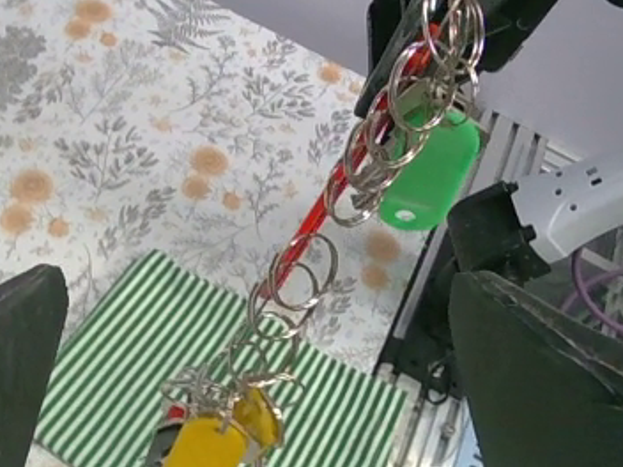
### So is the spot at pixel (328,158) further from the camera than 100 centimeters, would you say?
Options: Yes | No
No

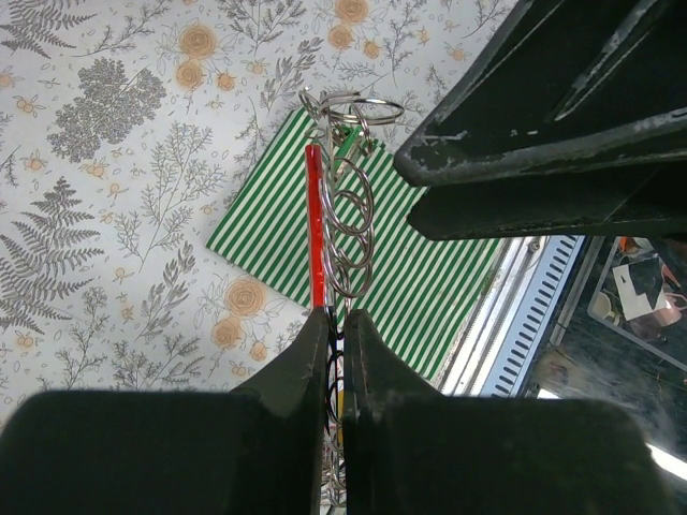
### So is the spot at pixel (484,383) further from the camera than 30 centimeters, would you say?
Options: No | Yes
Yes

